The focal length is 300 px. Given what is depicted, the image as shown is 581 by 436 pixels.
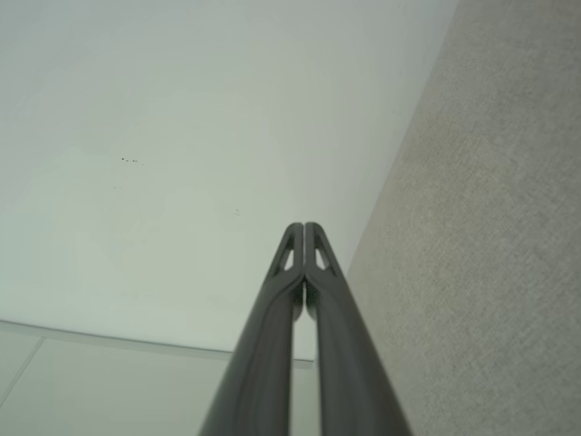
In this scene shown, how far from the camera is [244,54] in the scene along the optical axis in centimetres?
53.5

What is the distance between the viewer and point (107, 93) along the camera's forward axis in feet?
1.937

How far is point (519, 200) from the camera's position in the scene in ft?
0.559

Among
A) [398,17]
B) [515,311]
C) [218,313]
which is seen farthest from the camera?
[218,313]

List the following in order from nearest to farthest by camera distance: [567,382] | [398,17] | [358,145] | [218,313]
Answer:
1. [567,382]
2. [398,17]
3. [358,145]
4. [218,313]

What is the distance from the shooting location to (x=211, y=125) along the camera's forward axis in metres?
0.616

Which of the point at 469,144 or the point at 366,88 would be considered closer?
the point at 469,144

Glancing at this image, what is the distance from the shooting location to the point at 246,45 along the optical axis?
525mm

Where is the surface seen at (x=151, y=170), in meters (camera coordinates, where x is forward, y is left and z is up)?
(0.687, 0.321, 0.111)

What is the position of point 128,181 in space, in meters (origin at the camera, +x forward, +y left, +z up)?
(0.709, 0.387, 0.087)

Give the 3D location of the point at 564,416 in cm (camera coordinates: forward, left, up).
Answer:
(12.9, -13.0, -9.5)

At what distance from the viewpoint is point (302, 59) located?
53.3 centimetres

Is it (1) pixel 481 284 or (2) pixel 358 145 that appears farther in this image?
(2) pixel 358 145

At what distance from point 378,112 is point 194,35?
369mm

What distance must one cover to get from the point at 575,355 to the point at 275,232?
2.175 feet

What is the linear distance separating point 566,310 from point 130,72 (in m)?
0.696

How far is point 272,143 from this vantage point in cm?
63.0

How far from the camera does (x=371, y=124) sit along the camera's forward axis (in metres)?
0.592

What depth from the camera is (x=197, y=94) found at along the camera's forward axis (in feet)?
1.904

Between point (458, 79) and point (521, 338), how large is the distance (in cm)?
21.8

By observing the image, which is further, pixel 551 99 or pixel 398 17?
pixel 398 17

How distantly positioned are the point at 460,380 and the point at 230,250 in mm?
680

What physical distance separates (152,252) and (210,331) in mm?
381
